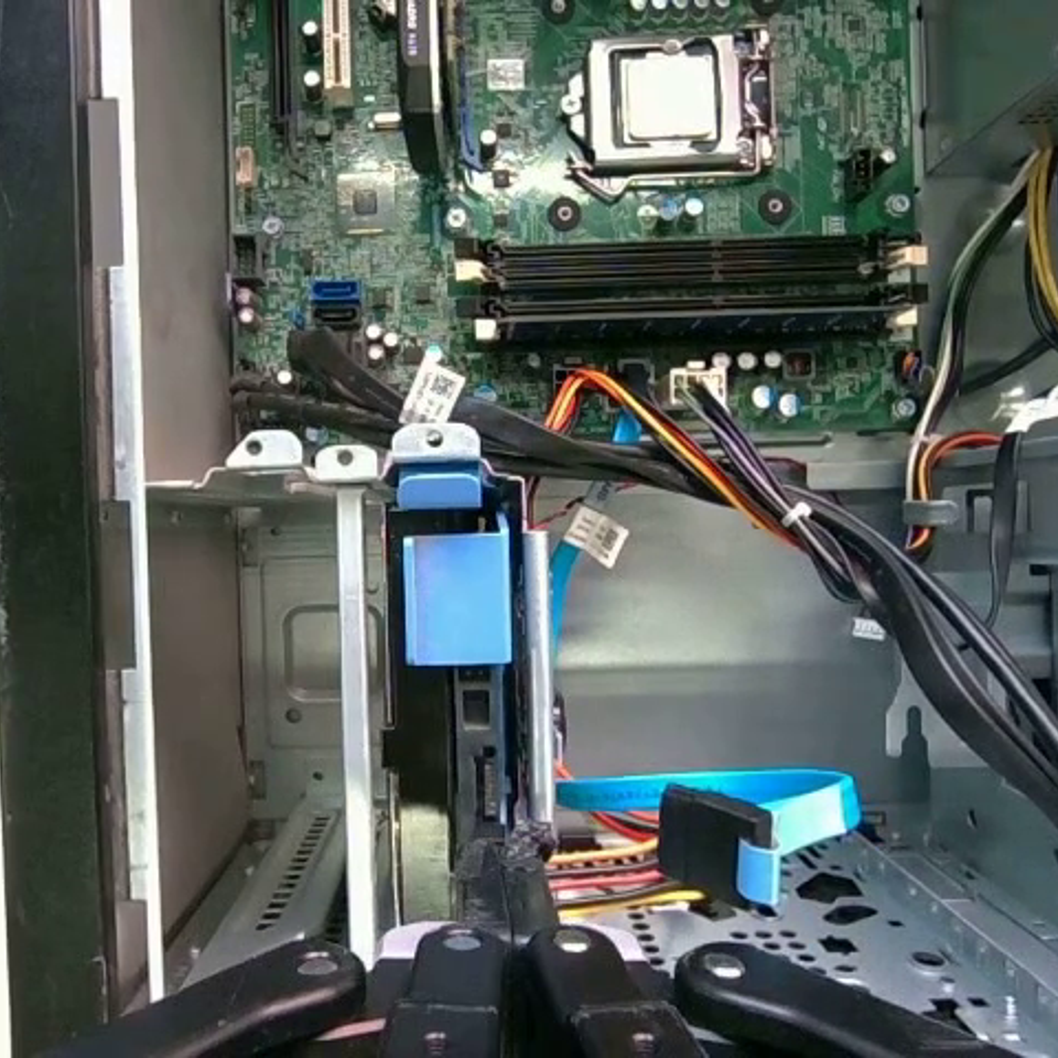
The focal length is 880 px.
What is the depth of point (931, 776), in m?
0.31
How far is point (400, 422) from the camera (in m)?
0.25
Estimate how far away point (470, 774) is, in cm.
17.9
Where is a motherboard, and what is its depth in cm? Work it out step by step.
Location: (508, 188)
Edges: (232, 217), (913, 217)
Size in pixels = 913 - 232 = 681 px
Physical size ~ 24.3 cm
Distance from the camera = focal length * physical size / size in pixels = 880 * 24.3 / 681 = 31.4 cm
